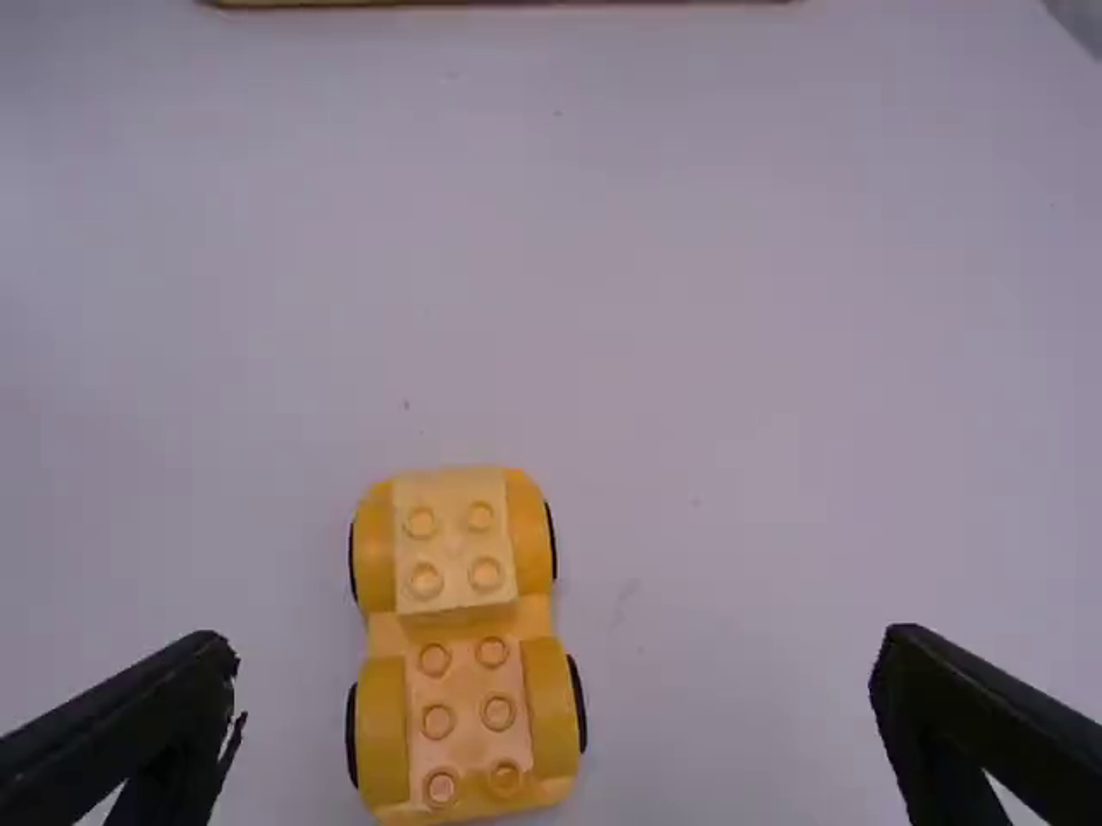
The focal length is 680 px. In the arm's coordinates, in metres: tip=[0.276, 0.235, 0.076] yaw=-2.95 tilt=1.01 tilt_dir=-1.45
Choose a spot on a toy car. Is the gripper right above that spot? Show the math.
Toy car: pixel (465, 721)
Spot straight below the gripper: (523, 744)
Error right in the image: about -0.015 m
Error up in the image: about 0.006 m
Image right, in the arm's axes = (cos(yaw), sin(yaw)) = (cos(-2.95), sin(-2.95)) = (-0.982, -0.190)
Image up, in the arm's axes = (-sin(yaw), cos(yaw)) = (0.190, -0.982)
Move = error right * image right + error up * image up = -0.015 * (-0.982, -0.190) + 0.006 * (0.190, -0.982) = (0.016, -0.003) m
New position = tip + move = (0.276, 0.235) + (0.016, -0.003) = (0.292, 0.232) m
Length of the move = sqrt(0.016^2 + (-0.003)^2) = 0.016 m
Lined up (within 0.02 m)? 0.016 < 0.02, so yes
